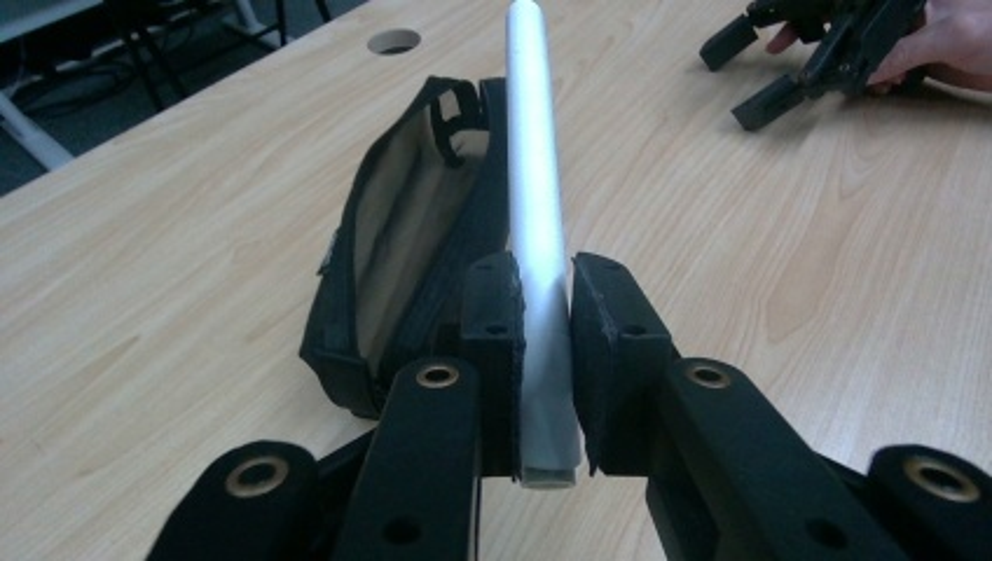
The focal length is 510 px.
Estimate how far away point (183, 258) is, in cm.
31.4
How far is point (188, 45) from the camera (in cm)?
168.3
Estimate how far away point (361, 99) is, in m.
0.415
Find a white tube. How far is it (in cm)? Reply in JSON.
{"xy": [548, 424], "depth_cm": 9.1}
